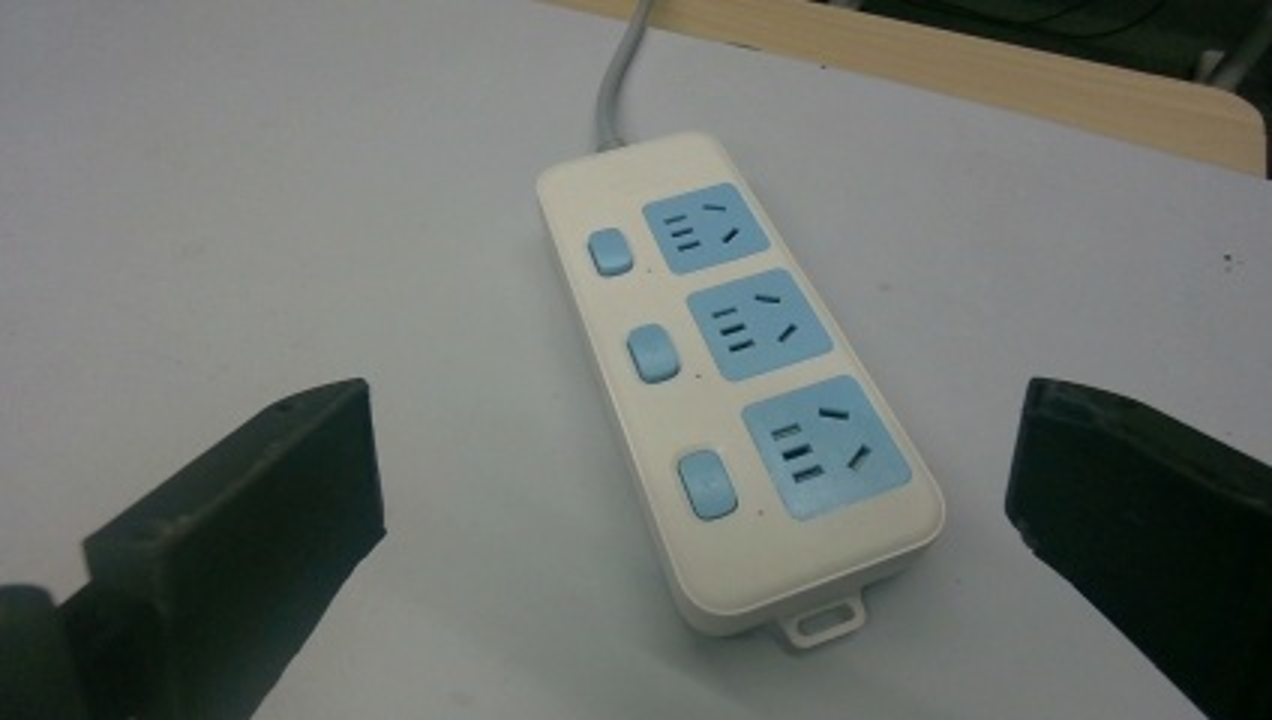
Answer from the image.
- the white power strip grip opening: 7 cm
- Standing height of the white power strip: 3 cm
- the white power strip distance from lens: 17 cm
